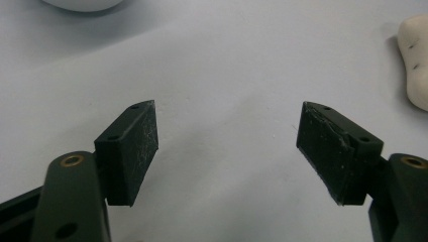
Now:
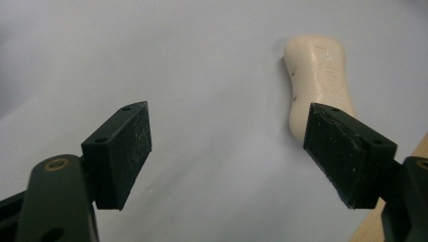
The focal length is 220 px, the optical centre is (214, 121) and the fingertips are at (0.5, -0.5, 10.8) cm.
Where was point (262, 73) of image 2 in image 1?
[373, 46]
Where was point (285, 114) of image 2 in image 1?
[398, 82]
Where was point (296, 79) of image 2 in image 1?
[417, 49]
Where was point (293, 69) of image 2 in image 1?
[413, 41]
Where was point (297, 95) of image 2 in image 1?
[419, 63]
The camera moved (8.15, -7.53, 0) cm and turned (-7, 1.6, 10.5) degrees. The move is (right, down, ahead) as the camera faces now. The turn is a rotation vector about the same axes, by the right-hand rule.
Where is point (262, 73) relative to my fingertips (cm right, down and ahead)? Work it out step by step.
In image 1: (373, 46)
Lens distortion: small
Without the rotation = (373, 46) rotated by (7, -1.6, -10.5) degrees = (354, -13)
Disparity in x = 354 - 262 = 92 px
Pixels from centre = 354 - 214 = 140 px
Depth = (focal length * move right - pixels from centre * move ahead) / disparity = (220 * 8.15 - 140 * 0) / 92 = (1793 - 0) / 92 = 1793 / 92 = 19.5 cm
Right of the camera = (x - centre x) * depth / focal length = (262 - 214) * 19.5 / 220 = 4.3 cm
Down from the camera = (y - centre y) * depth / focal length = (73 - 121) * 19.5 / 220 = -4.3 cm
Offset = (right, down, depth) - fingertips = (4.3, -4.3, 19.5) - (0.5, -0.5, 10.8) = (3.8, -3.8, 8.7) cm
Between the fingers? no
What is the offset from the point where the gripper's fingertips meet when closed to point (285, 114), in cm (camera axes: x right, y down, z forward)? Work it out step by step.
In image 1: (398, 82)
Lens distortion: small
Without the rotation = (398, 82) rotated by (7, -1.6, -10.5) degrees = (382, 22)
Disparity in x = 382 - 285 = 97 px
Pixels from centre = 382 - 214 = 168 px
Depth = (focal length * move right - pixels from centre * move ahead) / disparity = (220 * 8.15 - 168 * 0) / 97 = (1793 - 0) / 97 = 1793 / 97 = 18.5 cm
Right of the camera = (x - centre x) * depth / focal length = (285 - 214) * 18.5 / 220 = 6.0 cm
Down from the camera = (y - centre y) * depth / focal length = (114 - 121) * 18.5 / 220 = -0.6 cm
Offset = (right, down, depth) - fingertips = (6.0, -0.6, 18.5) - (0.5, -0.5, 10.8) = (5.5, -0.1, 7.7) cm
Between the fingers? no
